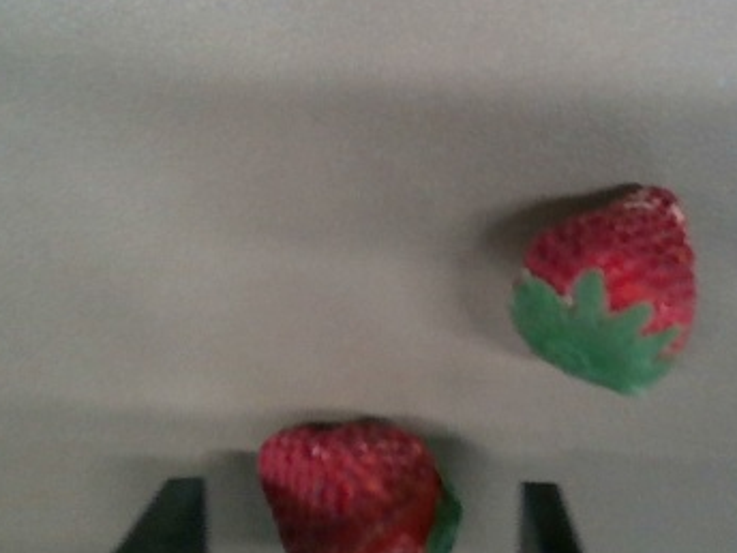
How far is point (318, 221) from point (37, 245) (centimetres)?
5.3
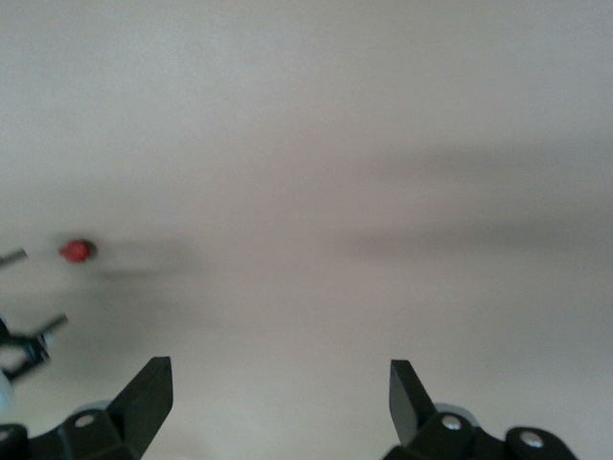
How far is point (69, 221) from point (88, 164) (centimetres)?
8.9
